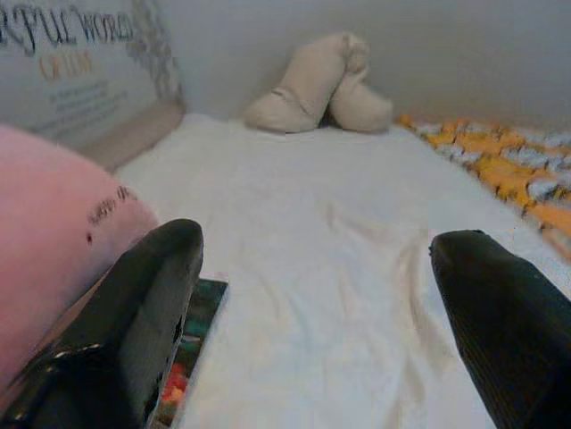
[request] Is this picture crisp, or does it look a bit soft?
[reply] It looks soft and somewhat blurry, with little fine detail.
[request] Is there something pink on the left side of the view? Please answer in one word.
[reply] Yes
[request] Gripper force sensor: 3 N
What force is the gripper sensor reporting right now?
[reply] 3 N
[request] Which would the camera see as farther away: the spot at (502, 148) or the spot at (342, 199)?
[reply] the spot at (502, 148)
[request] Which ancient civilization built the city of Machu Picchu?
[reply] Machu Picchu was built by the Inca civilization.
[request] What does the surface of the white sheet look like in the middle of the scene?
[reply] It is plain white with some soft wrinkles and creases.
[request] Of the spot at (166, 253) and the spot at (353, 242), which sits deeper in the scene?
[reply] the spot at (353, 242)
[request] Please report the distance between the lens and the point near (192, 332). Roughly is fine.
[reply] 37 centimetres
